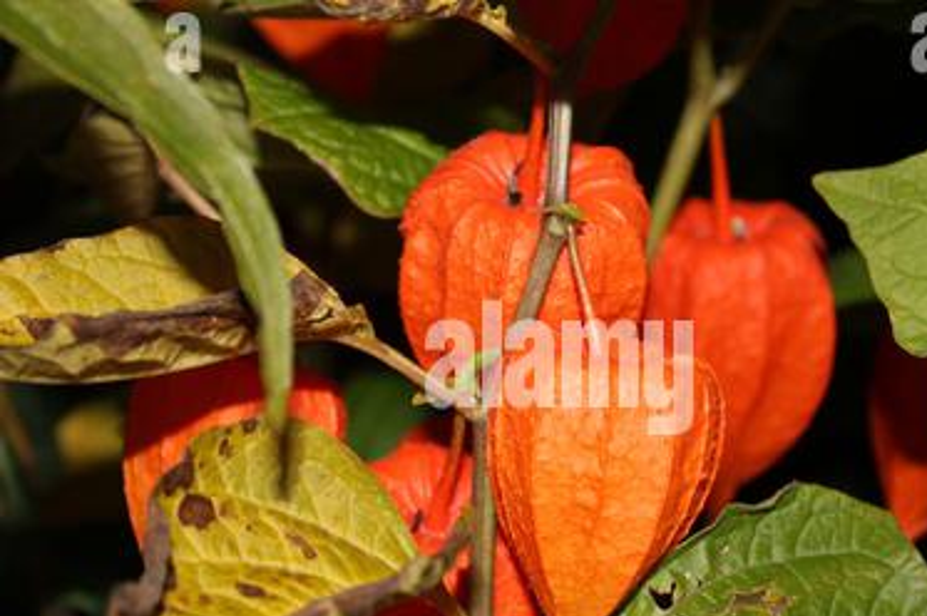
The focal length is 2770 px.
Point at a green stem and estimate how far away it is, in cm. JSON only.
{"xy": [480, 599], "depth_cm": 54.5}
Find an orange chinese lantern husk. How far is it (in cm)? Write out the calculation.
Position in the image: (751, 316)
Edges: (716, 117), (771, 460)
Apparent span = √((771 − 716)² + (460 − 117)²) = 347 px
True span ≈ 7.6 cm
Depth = focal length × true span / apparent span = 2770 × 7.6 / 347 = 60.7 cm
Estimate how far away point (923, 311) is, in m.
0.54
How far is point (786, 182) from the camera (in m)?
0.79
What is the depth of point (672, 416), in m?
0.52
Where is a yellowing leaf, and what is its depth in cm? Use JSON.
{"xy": [262, 550], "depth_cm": 51.4}
